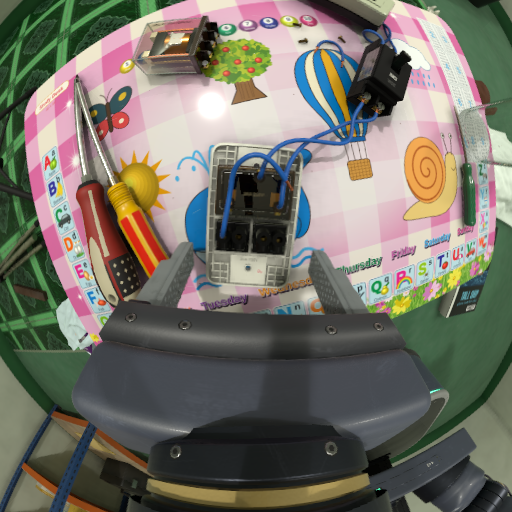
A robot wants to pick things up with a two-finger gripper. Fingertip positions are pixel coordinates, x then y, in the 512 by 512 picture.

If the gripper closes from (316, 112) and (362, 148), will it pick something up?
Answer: Yes

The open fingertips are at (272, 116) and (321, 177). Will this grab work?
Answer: Yes

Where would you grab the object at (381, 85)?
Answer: [[306, 122], [344, 163]]

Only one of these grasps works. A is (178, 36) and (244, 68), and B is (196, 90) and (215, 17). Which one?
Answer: B

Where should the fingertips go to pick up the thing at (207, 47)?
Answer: [[188, 50], [227, 50]]

